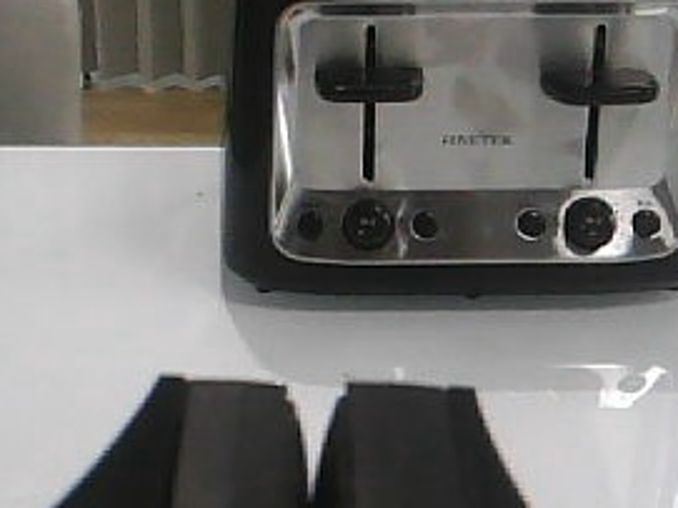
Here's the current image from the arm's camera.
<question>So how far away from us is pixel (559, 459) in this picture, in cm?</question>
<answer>The depth is 51.0 cm.</answer>
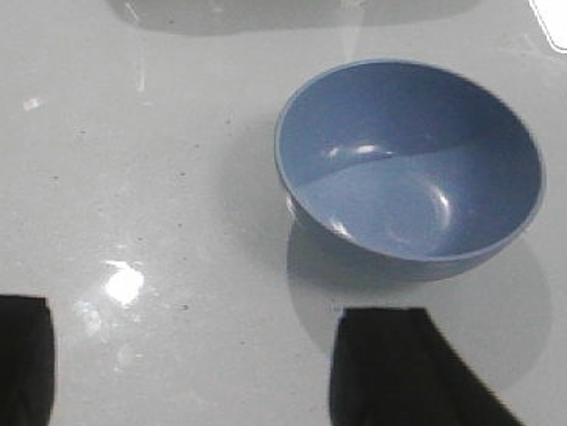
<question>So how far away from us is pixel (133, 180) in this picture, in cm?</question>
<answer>The depth is 44.1 cm.</answer>
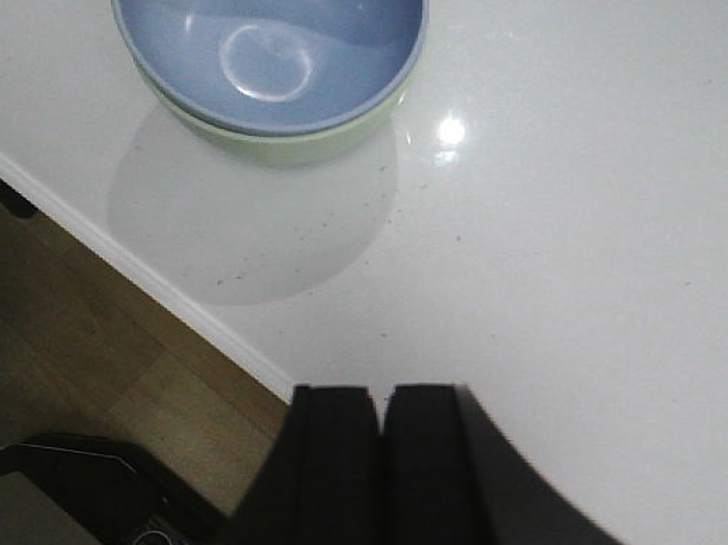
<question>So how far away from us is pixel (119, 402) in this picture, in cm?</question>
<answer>The depth is 104.2 cm.</answer>
